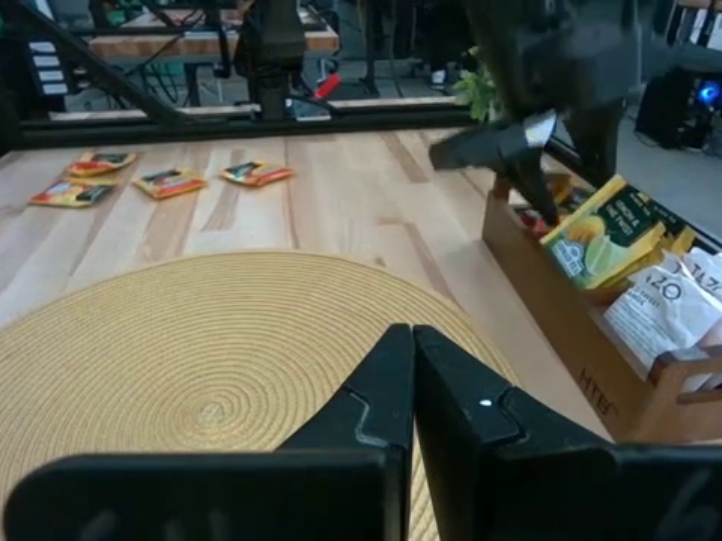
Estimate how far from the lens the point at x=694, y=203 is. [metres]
2.526 m.
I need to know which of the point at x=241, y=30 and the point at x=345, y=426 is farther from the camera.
The point at x=241, y=30.
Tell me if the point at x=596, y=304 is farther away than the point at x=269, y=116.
No.
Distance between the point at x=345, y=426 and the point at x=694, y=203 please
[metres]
3.063 m.
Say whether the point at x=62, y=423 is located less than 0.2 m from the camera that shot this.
No.
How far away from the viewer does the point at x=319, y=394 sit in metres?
0.296 m.
